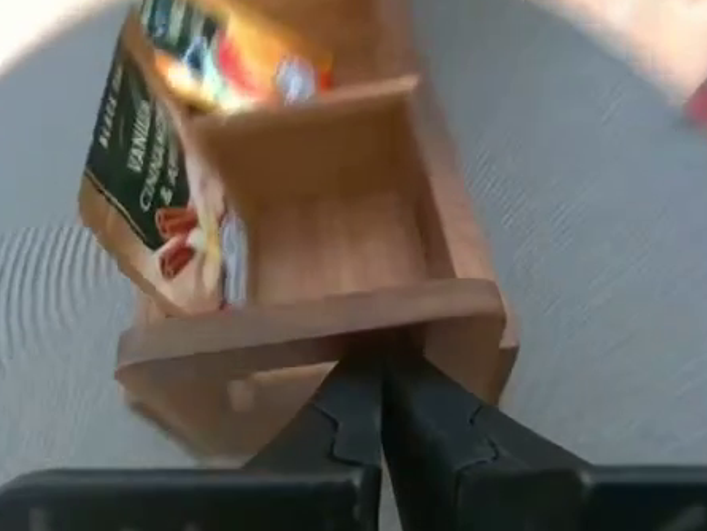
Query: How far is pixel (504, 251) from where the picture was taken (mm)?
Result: Roughly 205mm from the viewpoint.
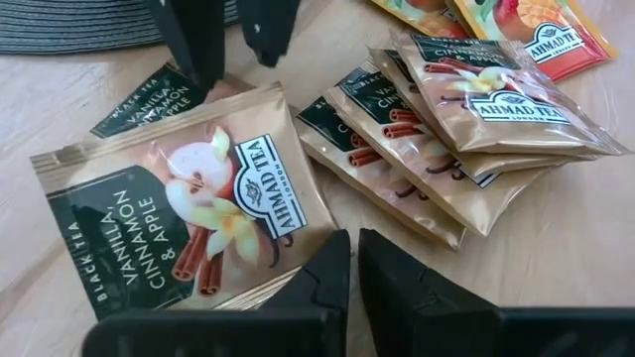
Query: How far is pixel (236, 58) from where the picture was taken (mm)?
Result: Roughly 133mm from the viewpoint.
